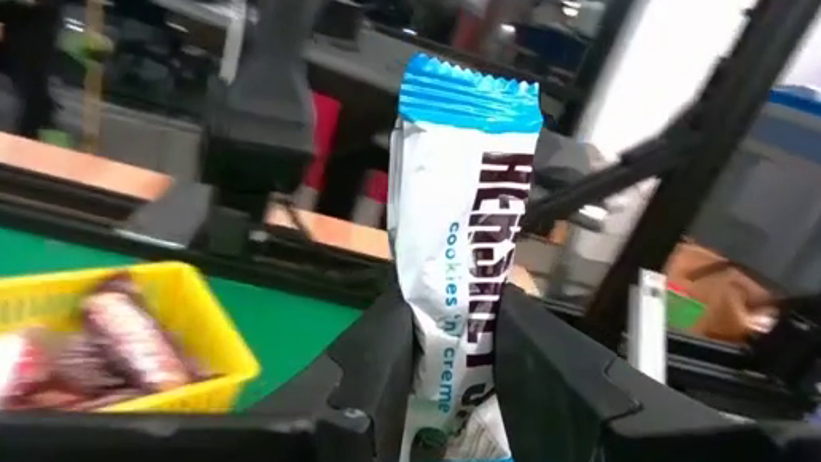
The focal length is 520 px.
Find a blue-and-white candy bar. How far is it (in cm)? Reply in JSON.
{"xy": [460, 227], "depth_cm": 9.3}
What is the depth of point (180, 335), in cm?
32.8
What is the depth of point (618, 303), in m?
0.48
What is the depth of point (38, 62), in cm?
171.6
